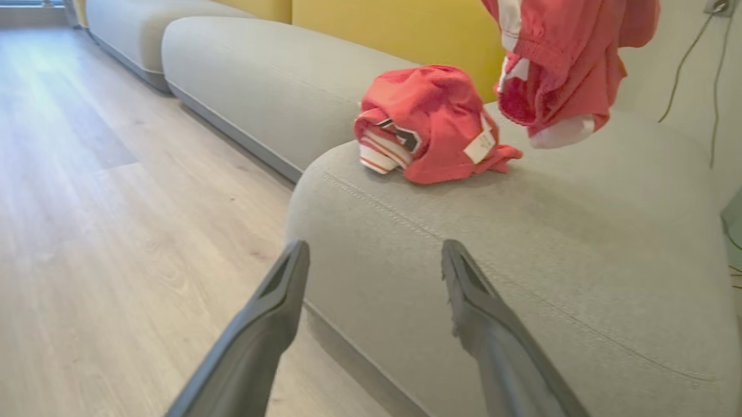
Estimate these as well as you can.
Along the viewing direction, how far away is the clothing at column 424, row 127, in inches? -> about 14.5 in
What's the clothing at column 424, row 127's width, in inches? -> about 6.5 in
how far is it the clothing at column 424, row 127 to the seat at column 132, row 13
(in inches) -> about 68.1 in
